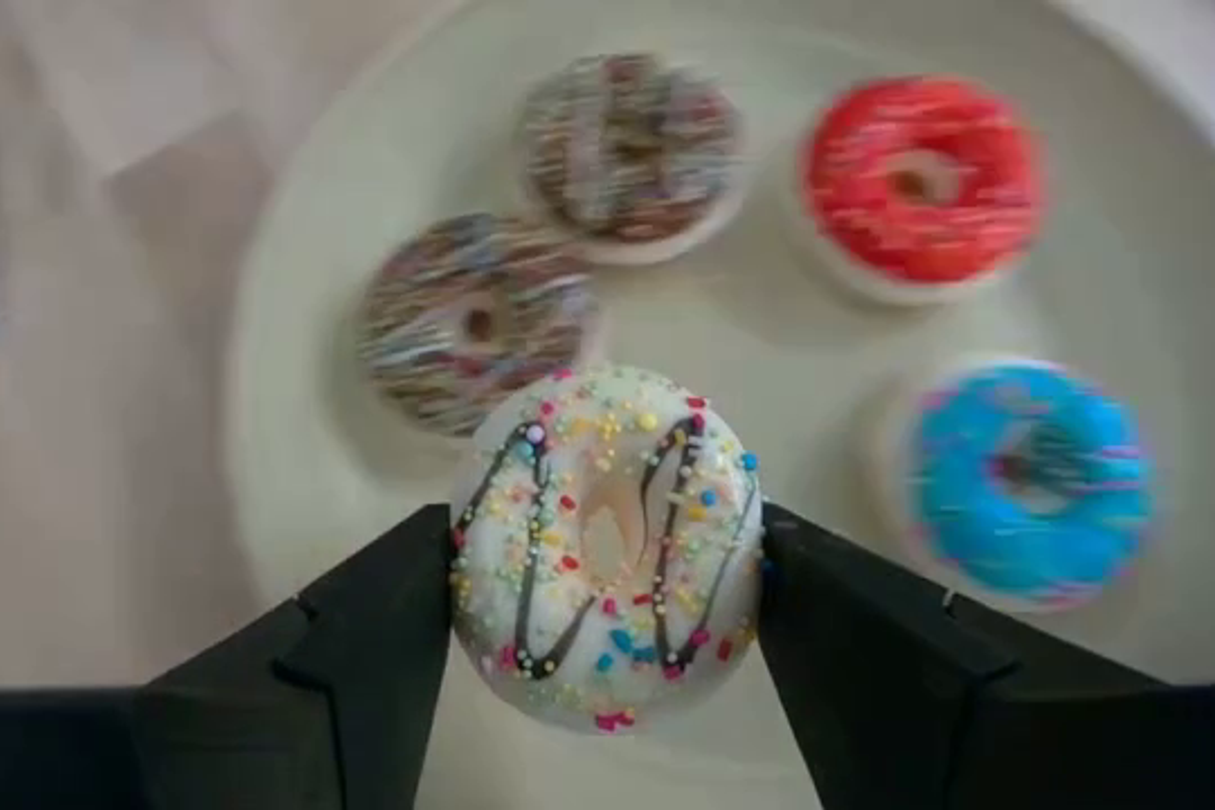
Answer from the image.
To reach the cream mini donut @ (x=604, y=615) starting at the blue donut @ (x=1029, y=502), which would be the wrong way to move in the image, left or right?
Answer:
Right.
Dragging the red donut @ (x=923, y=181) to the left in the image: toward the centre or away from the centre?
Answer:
Toward the centre.
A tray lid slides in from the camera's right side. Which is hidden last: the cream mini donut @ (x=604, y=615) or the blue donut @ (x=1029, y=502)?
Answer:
The cream mini donut.
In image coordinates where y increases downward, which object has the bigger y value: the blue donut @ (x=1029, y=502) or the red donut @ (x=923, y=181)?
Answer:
The blue donut.
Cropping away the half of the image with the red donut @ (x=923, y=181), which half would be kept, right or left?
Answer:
Left.
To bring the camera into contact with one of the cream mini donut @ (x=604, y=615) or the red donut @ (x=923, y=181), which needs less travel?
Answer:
The cream mini donut.
